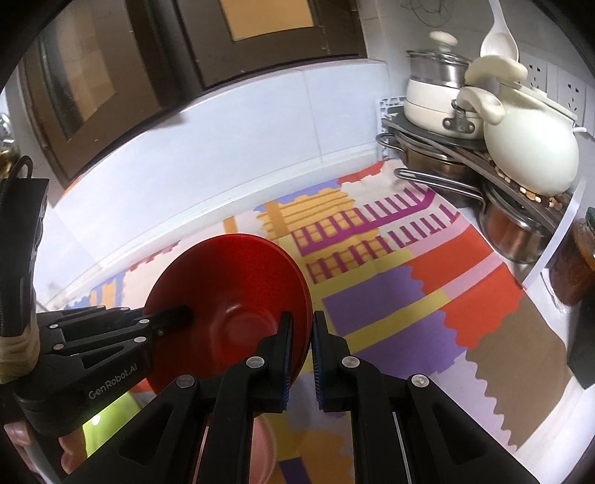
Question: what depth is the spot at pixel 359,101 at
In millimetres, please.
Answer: 377 mm

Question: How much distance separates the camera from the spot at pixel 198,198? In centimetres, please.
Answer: 41.6 cm

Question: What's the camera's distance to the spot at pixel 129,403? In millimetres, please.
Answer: 210 mm

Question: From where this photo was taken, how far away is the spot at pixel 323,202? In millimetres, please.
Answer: 429 mm

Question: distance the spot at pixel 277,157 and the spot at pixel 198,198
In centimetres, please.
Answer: 17.9 cm

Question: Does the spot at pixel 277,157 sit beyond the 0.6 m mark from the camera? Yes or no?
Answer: No

